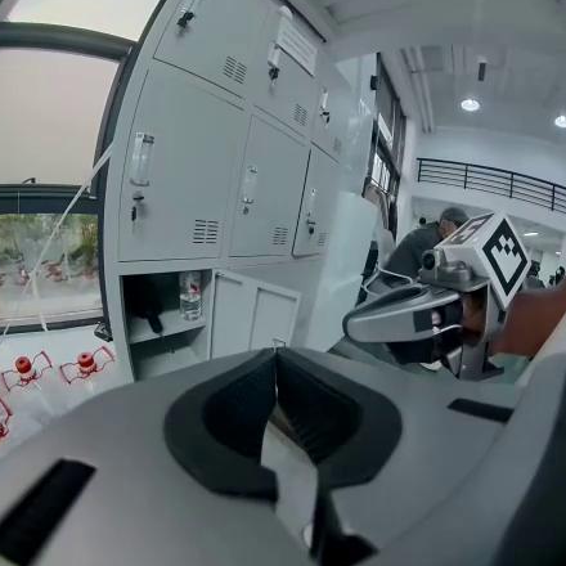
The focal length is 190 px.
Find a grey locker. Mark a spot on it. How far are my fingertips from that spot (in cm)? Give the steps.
Where the fingertips would meet: pixel (283, 346), depth ≈ 11.0 cm
Grey locker: pixel (272, 180), depth ≈ 61.4 cm
Forward = object depth - fingertip depth = 61.4 - 11.0 = 50.4 cm
Right of the fingertips ≈ -0.2 cm
Down from the fingertips ≈ -30.5 cm
Straight-line distance = √(forward² + right² + down²) = √(50.4² + (-0.2)² + (-30.5)²) = 58.9 cm
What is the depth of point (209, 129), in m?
0.421
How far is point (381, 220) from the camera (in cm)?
219.9
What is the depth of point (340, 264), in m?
1.034
